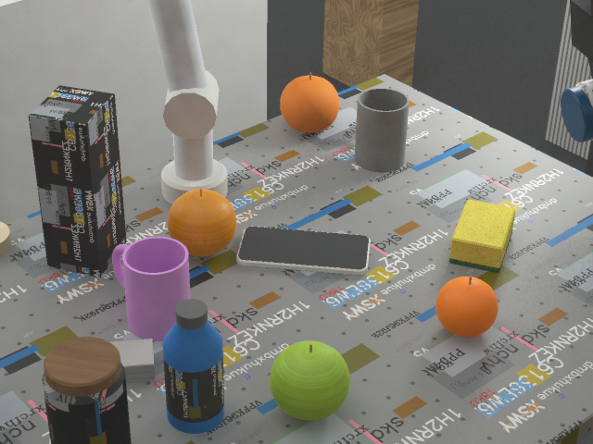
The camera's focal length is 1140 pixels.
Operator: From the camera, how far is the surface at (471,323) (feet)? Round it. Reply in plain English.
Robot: It's 4 ft away.
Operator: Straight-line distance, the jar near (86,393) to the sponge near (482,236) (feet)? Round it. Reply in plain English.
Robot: About 2 ft.
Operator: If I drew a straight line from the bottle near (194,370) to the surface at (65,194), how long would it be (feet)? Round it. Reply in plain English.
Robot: They're about 1 ft apart.
